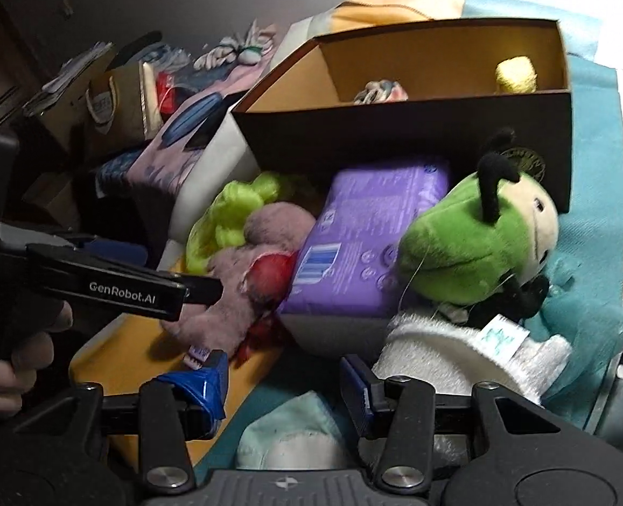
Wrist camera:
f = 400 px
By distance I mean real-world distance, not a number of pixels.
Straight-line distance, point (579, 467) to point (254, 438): 22.0 centimeters.
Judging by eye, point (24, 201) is 115.8 centimeters from the camera.
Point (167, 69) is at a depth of 90.8 centimeters.
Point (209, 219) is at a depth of 39.4 centimeters.
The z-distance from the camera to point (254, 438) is 23.7 centimeters.
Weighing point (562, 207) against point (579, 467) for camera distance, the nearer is point (579, 467).
